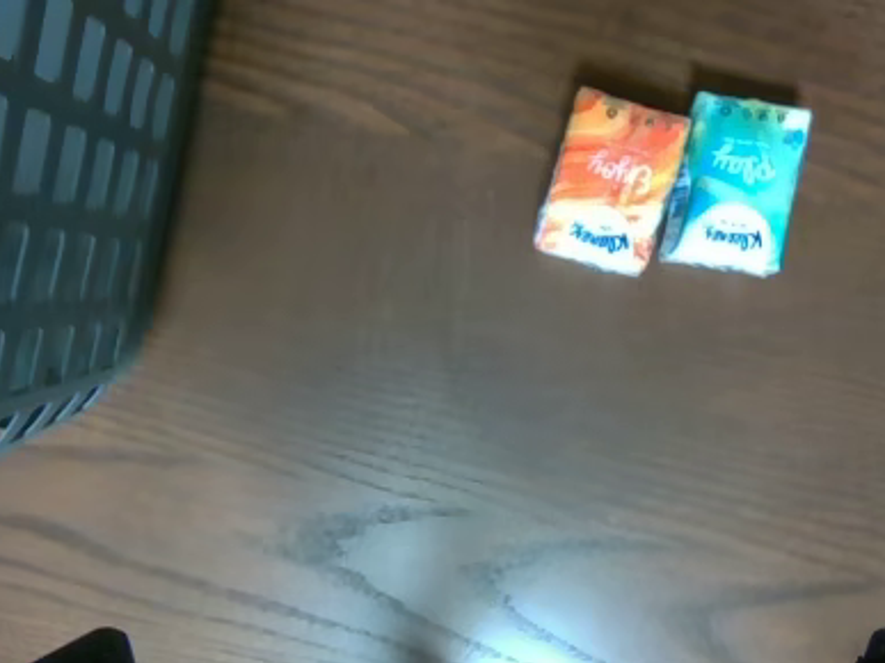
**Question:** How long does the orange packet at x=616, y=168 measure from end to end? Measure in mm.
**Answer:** 73 mm or so.

